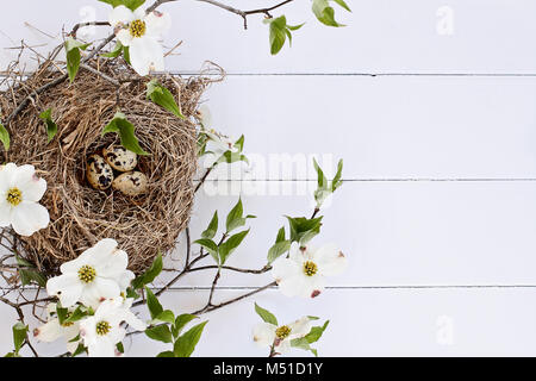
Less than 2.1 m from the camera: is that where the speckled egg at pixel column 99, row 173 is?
yes

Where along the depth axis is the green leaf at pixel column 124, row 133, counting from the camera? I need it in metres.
about 0.735 m

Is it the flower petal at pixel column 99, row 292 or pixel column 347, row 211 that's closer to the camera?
the flower petal at pixel column 99, row 292

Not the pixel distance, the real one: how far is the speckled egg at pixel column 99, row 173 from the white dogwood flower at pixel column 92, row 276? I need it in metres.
about 0.114 m

